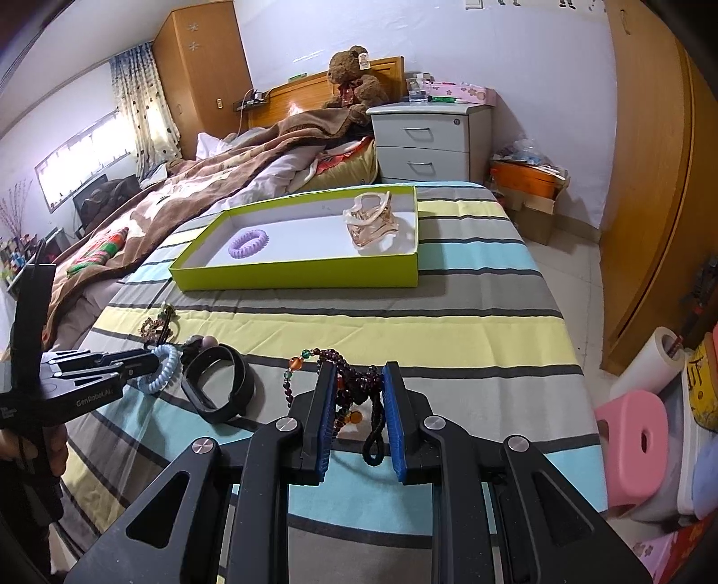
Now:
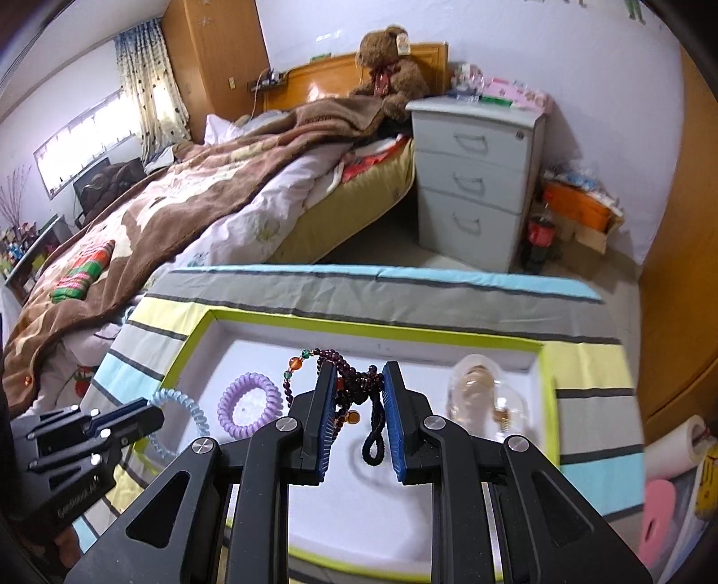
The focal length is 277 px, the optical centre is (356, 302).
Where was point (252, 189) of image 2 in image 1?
[246, 180]
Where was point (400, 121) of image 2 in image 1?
[364, 125]
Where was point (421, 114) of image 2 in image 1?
[378, 116]
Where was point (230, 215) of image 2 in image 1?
[229, 196]
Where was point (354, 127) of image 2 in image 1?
[326, 132]
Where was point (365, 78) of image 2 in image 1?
[335, 93]
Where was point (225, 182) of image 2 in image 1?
[222, 181]
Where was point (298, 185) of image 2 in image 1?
[281, 175]
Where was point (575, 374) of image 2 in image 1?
[452, 210]
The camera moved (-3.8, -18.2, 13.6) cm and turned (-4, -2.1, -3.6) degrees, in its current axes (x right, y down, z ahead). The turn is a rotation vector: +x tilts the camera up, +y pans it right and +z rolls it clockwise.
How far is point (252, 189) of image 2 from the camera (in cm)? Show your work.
Match in image 1: (246, 180)
Lens distortion: too large to triangulate
Estimated depth ≈ 63.9 cm
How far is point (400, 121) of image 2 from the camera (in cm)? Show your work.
Match in image 1: (364, 125)
Lens distortion: too large to triangulate
Estimated depth ≈ 81.1 cm
